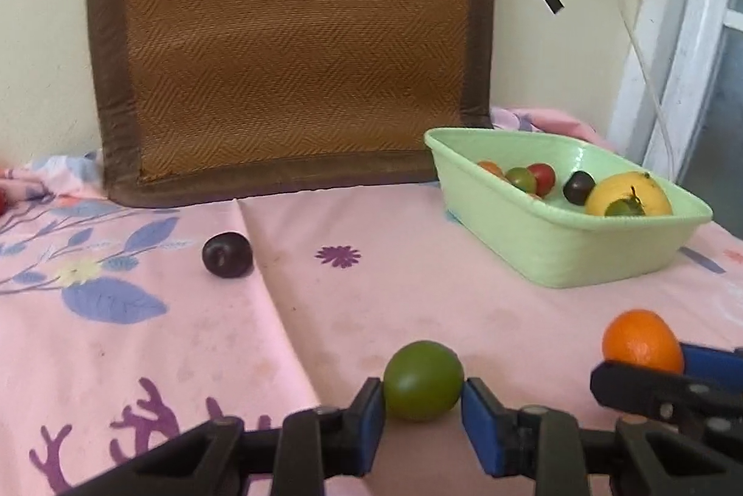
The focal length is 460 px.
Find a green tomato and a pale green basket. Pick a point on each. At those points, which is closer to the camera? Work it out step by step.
Green tomato: pixel (423, 380), depth ≈ 14.3 cm
Pale green basket: pixel (548, 240), depth ≈ 23.5 cm
Depths: 14.3 < 23.5
Closer: green tomato
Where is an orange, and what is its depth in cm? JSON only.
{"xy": [639, 339], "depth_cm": 16.4}
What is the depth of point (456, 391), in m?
0.147
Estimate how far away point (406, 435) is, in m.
0.159
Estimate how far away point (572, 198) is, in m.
0.376
